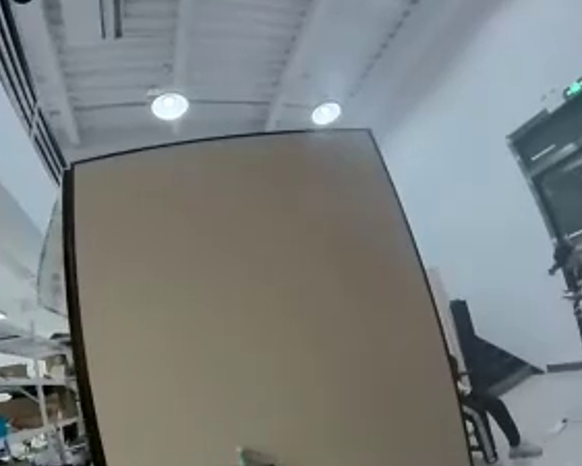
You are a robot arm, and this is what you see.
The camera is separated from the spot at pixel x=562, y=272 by 10.9 feet.
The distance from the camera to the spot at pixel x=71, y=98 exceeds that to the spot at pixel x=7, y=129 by 3.5 feet.
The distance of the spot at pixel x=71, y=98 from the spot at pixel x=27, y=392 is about 13.5 feet.
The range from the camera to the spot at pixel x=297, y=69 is 15.7 feet.
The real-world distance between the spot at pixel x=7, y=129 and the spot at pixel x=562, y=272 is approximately 22.9 feet.
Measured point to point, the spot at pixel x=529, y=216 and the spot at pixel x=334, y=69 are 12.0 feet apart.
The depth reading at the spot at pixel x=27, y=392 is 5.7 feet.
